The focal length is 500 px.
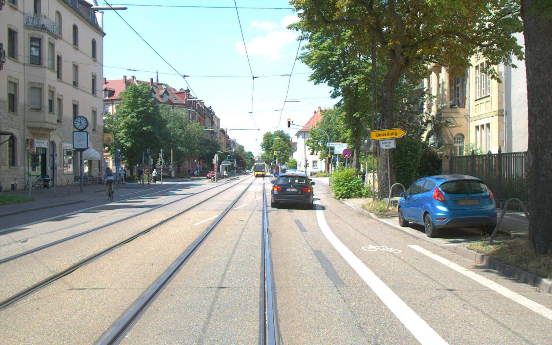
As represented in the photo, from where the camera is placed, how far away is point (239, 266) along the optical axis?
8.06 m

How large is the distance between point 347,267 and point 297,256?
1.15 metres

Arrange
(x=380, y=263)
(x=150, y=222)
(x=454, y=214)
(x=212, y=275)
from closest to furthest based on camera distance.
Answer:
(x=212, y=275) → (x=380, y=263) → (x=454, y=214) → (x=150, y=222)

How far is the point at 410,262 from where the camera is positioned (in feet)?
28.5

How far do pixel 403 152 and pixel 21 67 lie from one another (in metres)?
26.9

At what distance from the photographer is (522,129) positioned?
104ft

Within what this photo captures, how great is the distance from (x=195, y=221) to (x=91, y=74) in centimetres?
3964

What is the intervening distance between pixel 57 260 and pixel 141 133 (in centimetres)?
6418

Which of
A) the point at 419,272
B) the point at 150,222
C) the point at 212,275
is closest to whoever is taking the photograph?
the point at 212,275

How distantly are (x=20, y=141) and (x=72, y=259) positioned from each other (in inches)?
1194

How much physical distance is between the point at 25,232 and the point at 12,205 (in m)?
10.8

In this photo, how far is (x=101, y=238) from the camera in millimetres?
11350

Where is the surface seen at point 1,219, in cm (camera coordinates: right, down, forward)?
(-931, 153, 1701)

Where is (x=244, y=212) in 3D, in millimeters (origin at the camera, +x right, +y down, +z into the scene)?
(-1148, 1386, 18330)

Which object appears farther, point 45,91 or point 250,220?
point 45,91

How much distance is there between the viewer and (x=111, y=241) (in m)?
10.8

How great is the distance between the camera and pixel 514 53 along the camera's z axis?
104ft

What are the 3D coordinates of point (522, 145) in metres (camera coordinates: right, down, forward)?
(15.72, -1.65, 31.62)

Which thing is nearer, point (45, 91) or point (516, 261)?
point (516, 261)

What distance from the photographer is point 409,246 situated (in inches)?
421

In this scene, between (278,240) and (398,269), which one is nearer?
(398,269)

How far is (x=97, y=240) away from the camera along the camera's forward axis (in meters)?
11.1

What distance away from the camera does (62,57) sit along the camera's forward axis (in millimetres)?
42410
